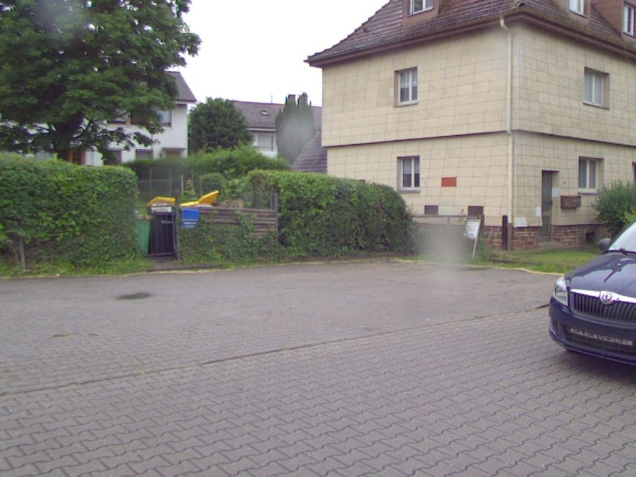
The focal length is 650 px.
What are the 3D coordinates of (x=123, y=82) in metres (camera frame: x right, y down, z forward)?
(-9.00, -7.00, 30.52)

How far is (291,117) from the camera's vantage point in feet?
121

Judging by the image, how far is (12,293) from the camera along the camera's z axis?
952cm

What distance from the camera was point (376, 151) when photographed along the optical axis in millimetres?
21236

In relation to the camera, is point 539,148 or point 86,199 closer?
point 86,199

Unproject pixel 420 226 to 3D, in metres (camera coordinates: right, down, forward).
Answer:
(3.19, -0.38, 19.88)

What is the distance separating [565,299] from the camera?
5.90 meters

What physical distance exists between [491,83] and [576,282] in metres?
12.9

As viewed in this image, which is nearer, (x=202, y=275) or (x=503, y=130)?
(x=202, y=275)

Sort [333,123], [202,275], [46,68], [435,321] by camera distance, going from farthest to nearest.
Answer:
[46,68]
[333,123]
[202,275]
[435,321]

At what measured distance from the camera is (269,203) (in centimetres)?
1652

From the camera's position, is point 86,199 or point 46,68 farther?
point 46,68

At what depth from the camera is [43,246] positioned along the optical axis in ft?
40.4

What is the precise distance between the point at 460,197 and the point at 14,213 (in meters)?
11.7

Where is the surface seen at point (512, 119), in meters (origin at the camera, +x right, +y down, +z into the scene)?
(5.21, -3.06, 16.96)

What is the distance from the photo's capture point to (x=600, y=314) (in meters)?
5.34

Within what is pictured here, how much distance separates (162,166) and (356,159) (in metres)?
13.3

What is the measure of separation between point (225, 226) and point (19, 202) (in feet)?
13.7

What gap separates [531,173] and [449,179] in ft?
8.01

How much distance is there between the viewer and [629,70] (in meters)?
20.7

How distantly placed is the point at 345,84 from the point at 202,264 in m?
10.8

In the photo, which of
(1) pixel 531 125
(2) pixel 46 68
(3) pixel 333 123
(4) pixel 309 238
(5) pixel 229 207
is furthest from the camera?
(2) pixel 46 68

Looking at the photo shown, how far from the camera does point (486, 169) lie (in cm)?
1788
